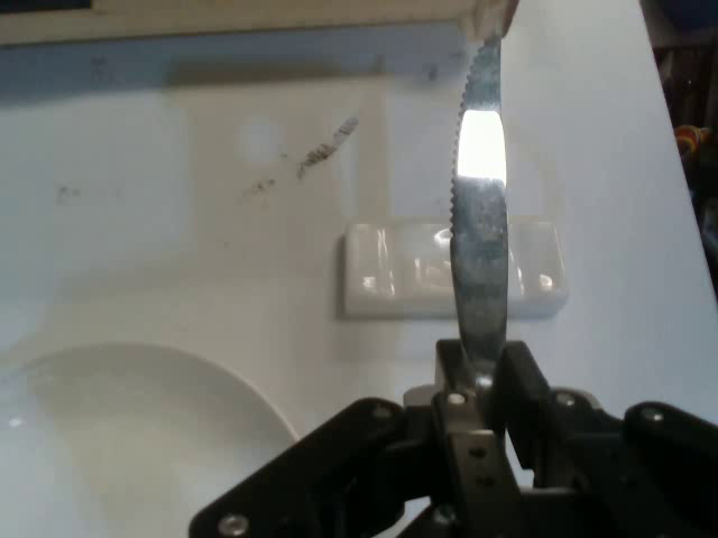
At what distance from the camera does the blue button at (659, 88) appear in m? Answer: No blue button visible
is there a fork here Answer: No
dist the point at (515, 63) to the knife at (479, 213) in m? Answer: 0.231 metres
